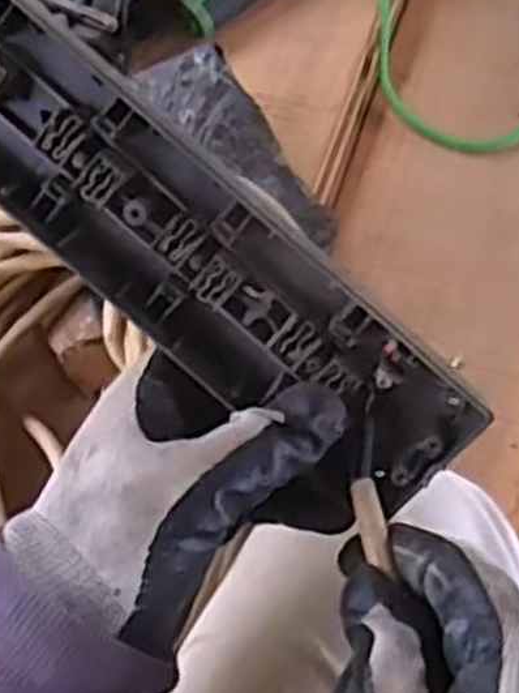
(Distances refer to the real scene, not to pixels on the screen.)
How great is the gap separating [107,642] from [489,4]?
0.65m

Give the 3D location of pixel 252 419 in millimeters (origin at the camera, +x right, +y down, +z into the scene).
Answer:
(-2, 23, 329)

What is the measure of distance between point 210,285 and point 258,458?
0.200 feet

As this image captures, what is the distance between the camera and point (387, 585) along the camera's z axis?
33.5 cm

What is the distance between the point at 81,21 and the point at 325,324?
409 millimetres

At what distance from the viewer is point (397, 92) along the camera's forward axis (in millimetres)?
758

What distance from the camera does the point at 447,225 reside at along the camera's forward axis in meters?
0.70

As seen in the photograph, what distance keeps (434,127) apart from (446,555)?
0.48 metres

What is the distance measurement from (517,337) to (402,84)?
22.4cm

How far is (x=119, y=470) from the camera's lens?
32.0cm

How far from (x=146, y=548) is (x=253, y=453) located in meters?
0.04

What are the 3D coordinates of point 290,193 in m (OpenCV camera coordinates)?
(0.018, -0.092, 0.604)

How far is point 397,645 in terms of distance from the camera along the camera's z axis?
31.3cm

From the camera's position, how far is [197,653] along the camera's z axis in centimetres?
44.1

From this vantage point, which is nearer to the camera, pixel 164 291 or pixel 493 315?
pixel 164 291

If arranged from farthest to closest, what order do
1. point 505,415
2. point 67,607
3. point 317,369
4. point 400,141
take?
1. point 400,141
2. point 505,415
3. point 317,369
4. point 67,607

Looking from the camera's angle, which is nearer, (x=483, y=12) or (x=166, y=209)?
(x=166, y=209)

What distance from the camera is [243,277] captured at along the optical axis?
343mm

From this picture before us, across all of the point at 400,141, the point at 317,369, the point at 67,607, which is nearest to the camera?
the point at 67,607

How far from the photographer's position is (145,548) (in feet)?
1.02

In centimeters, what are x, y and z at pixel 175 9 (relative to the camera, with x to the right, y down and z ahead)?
(-6.2, -24.9, 73.2)

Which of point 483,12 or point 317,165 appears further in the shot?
point 483,12

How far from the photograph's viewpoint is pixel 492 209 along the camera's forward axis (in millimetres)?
707
